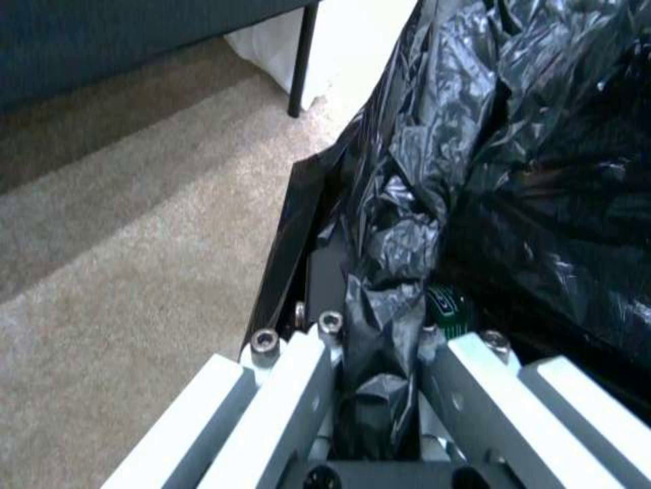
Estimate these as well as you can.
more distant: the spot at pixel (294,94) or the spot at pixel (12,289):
the spot at pixel (294,94)
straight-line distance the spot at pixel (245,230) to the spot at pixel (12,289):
27.9 cm
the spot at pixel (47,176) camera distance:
45.4 cm
